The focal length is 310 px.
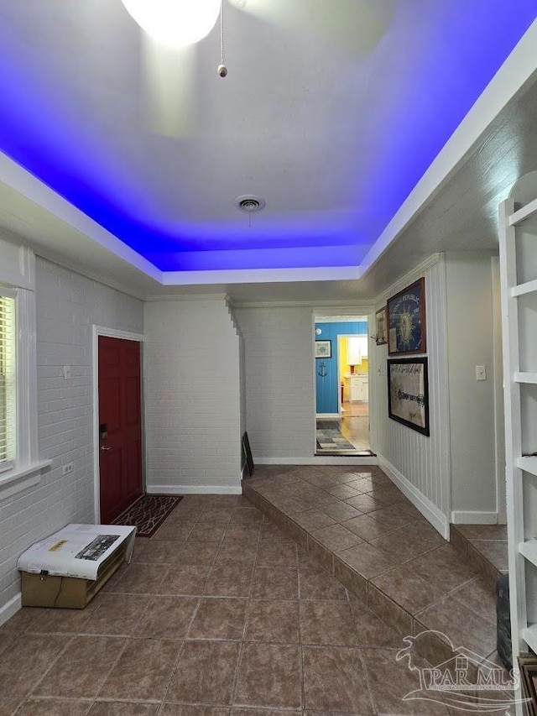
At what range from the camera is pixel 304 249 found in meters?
3.44

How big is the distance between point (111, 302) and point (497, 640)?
12.1 ft

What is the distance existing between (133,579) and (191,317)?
2.58m

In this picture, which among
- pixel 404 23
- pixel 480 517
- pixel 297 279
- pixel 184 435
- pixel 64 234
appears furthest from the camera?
pixel 184 435

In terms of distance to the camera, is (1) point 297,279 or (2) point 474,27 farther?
(1) point 297,279

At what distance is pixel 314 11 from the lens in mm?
1077

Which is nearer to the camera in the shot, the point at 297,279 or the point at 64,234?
the point at 64,234

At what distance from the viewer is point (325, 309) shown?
4324 mm

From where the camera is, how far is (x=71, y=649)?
1.73m

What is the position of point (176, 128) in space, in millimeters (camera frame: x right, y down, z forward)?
(-473, -1184, 1608)

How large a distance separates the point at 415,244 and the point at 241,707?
111 inches

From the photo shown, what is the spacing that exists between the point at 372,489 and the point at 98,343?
322 centimetres

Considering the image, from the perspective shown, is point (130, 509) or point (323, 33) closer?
point (323, 33)

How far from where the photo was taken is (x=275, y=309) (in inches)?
170

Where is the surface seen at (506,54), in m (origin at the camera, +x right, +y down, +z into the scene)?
(0.97, -1.23, 1.27)

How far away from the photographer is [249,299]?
3990 millimetres

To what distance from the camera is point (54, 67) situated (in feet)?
4.17

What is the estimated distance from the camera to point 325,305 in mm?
4289

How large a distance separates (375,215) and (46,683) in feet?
11.9

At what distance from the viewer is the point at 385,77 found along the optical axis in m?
1.33

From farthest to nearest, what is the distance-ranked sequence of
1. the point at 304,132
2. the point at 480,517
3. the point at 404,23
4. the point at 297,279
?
the point at 297,279 → the point at 480,517 → the point at 304,132 → the point at 404,23

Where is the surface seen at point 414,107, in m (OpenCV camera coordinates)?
(0.70, -1.20, 1.50)

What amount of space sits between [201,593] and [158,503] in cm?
159
